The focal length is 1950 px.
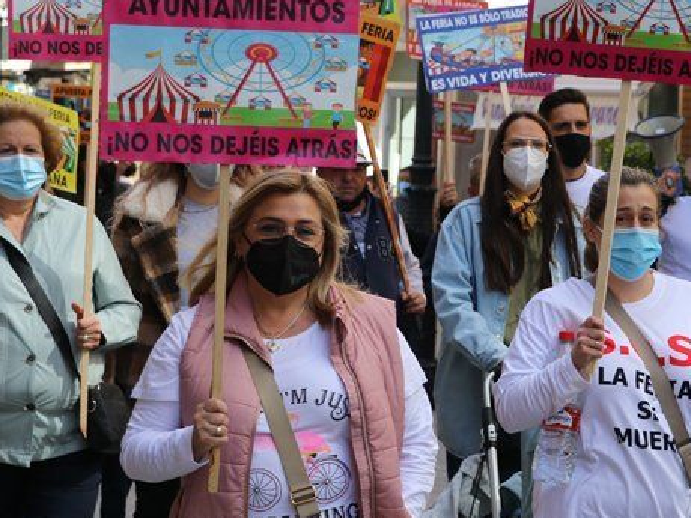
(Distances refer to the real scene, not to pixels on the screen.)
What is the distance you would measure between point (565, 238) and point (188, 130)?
2.29 m

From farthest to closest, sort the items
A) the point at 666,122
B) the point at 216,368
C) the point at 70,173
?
1. the point at 666,122
2. the point at 70,173
3. the point at 216,368

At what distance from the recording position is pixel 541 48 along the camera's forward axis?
573cm

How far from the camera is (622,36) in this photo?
5.63m

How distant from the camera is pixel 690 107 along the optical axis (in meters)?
19.3

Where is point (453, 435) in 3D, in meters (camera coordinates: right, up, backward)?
(0.40, -0.65, -7.08)

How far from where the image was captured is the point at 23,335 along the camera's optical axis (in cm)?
618

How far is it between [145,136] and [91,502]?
5.09 feet

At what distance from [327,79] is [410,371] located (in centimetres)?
85

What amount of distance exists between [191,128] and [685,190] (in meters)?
11.2

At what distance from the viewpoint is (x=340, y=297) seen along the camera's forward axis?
5016 millimetres

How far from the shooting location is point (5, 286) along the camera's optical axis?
619 centimetres

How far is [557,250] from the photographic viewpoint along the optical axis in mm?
7157

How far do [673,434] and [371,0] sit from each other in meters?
5.81

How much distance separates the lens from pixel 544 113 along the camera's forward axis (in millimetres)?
8116

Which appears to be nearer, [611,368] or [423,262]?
[611,368]

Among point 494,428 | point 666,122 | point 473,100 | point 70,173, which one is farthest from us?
point 473,100

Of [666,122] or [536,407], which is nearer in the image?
[536,407]

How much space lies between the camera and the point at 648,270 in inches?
214

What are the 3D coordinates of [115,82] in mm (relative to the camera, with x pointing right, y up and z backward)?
(-615, 473, -5232)

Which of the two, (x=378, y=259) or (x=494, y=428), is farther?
(x=378, y=259)

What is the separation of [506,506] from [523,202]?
51.8 inches

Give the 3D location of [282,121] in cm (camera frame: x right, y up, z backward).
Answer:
(-17, 37, -530)
